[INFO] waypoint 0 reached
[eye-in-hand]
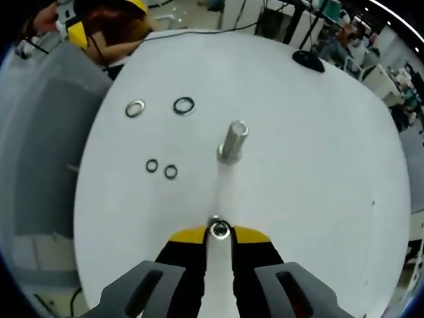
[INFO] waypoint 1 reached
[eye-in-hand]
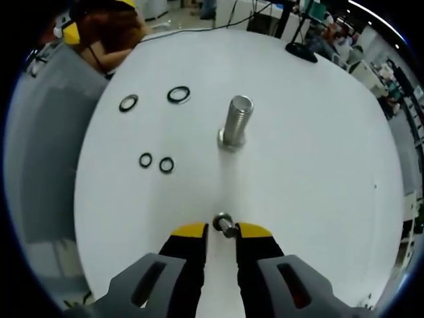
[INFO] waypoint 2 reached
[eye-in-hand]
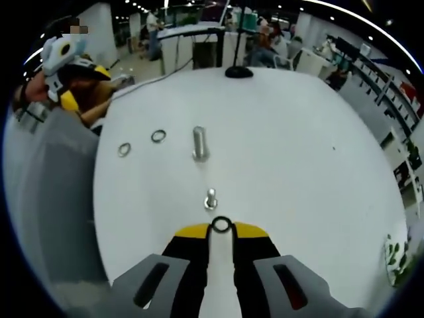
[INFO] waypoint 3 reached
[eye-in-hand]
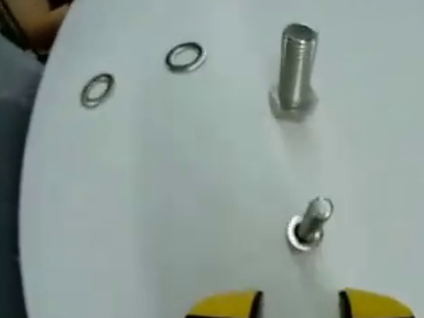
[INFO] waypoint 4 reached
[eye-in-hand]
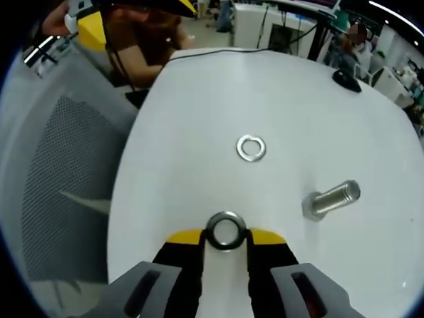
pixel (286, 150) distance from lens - 6.7 in
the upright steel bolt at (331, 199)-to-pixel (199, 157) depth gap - 3.0 in
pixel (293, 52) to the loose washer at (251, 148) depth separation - 53.0 in
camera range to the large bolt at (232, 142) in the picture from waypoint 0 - 6.1 in
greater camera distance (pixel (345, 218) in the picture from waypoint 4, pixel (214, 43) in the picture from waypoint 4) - pixel (214, 43) in the picture from waypoint 4
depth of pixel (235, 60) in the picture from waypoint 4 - 11.0 in
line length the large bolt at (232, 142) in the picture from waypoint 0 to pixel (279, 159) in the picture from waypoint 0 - 3.7 in
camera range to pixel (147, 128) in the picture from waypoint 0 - 8.3 in
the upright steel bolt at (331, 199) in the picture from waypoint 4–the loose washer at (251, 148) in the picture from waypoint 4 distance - 4.2 in
